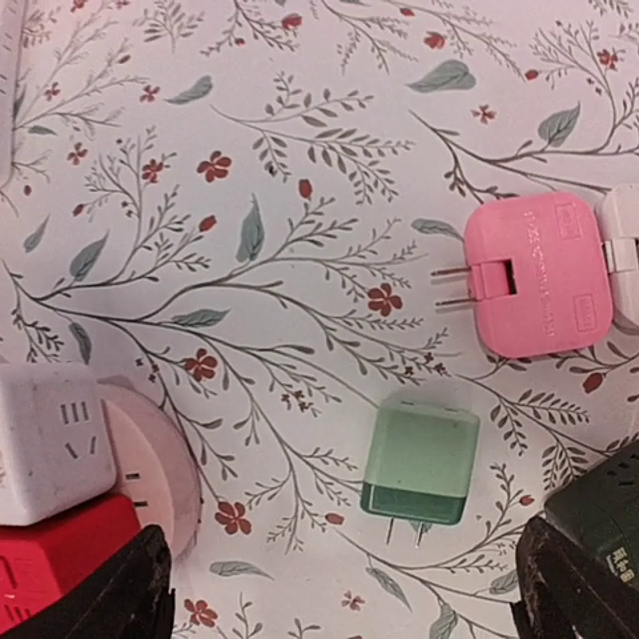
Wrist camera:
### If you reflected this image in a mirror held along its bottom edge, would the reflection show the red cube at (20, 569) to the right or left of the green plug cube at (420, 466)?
left

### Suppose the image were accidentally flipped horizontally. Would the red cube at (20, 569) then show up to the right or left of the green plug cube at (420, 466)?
right

